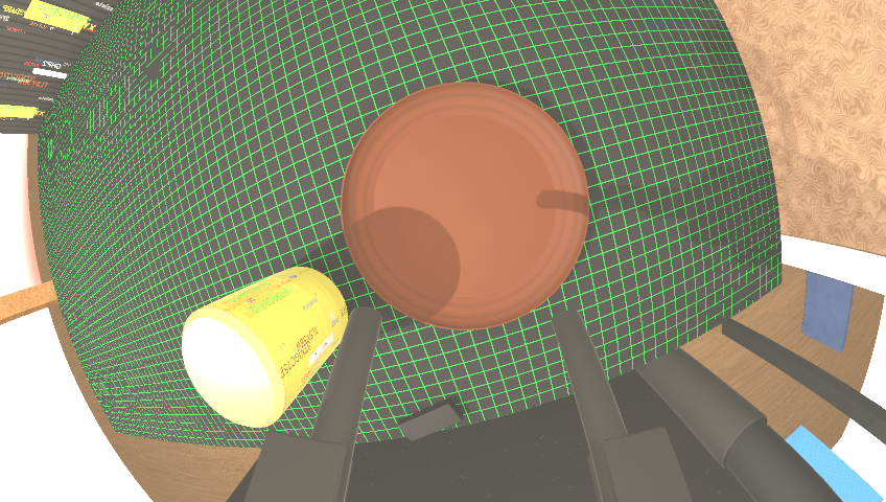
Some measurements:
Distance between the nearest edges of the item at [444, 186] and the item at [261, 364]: 0.026 m
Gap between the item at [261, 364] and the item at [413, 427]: 0.086 m
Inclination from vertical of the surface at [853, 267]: 1 deg
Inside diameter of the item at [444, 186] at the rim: 0.168 m
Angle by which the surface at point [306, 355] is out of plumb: 0 deg
